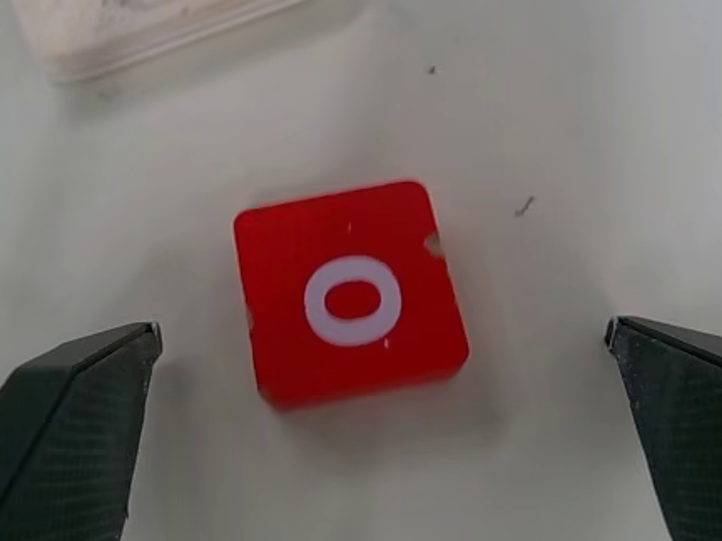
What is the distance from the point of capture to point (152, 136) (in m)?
0.124

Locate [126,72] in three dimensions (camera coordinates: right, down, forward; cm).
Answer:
(-4.5, -3.8, 12.8)

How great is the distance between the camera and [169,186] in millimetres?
121

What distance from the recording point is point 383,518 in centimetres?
9.9

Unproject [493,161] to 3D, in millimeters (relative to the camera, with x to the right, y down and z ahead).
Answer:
(24, -20, 122)

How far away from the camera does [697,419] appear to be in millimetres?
78

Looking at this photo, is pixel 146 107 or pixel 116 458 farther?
pixel 146 107

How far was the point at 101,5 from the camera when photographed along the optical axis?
0.121 m

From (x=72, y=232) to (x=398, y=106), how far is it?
0.211 ft

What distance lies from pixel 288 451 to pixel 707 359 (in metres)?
0.061

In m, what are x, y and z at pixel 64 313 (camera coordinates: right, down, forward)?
(-0.051, 0.007, 0.112)

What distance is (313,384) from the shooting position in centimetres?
9.6

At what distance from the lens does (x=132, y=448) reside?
0.090 m

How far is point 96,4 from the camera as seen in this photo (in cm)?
12.2

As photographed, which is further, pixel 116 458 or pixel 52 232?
pixel 52 232

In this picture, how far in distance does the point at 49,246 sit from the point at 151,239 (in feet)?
0.060

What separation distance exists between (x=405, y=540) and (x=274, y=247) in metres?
0.049

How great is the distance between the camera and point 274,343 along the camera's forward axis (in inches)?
3.87

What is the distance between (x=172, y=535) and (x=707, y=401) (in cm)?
7.6

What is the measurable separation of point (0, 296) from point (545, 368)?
0.094m
